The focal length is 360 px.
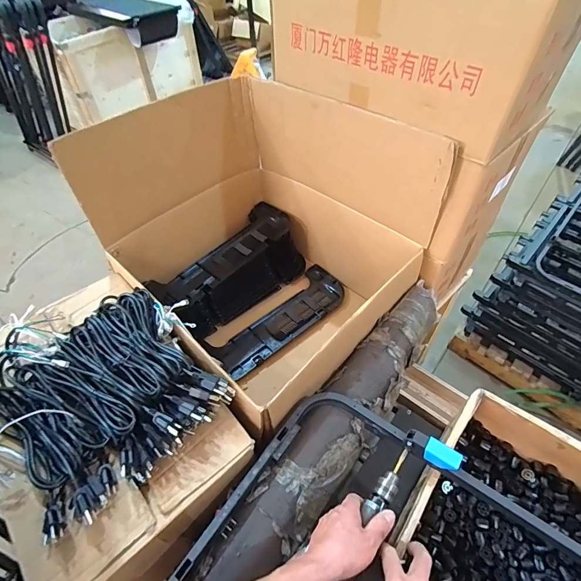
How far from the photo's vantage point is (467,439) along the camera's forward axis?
76.5 cm

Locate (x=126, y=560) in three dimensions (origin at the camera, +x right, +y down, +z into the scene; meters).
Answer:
(-0.231, 0.380, 0.510)

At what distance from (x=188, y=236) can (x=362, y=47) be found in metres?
0.63

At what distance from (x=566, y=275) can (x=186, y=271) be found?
177.3 cm

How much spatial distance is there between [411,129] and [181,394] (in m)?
0.66

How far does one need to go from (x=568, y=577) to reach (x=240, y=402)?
2.085 ft

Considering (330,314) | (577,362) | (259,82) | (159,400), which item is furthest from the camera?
(577,362)

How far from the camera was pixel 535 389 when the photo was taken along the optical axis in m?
1.51

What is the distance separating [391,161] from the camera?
791 mm

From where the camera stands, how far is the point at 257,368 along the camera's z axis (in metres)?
0.95

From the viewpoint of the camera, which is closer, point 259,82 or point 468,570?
point 468,570

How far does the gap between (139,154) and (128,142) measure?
36mm

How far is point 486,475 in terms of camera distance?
28.10 inches

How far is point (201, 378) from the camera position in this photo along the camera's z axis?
0.63 metres

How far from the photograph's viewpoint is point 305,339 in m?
1.00

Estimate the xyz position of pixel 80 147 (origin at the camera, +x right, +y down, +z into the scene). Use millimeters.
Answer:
(-413, -281, 714)

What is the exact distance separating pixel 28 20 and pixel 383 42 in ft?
7.75

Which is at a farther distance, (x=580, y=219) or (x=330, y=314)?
(x=580, y=219)

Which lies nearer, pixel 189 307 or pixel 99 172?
pixel 99 172

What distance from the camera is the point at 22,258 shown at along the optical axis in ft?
7.04

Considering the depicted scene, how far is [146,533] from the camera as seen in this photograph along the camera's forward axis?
52.6cm

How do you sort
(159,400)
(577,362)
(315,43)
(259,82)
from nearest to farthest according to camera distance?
(159,400), (315,43), (259,82), (577,362)

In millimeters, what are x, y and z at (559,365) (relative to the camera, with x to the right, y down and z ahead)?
(1114, 310, 1503)
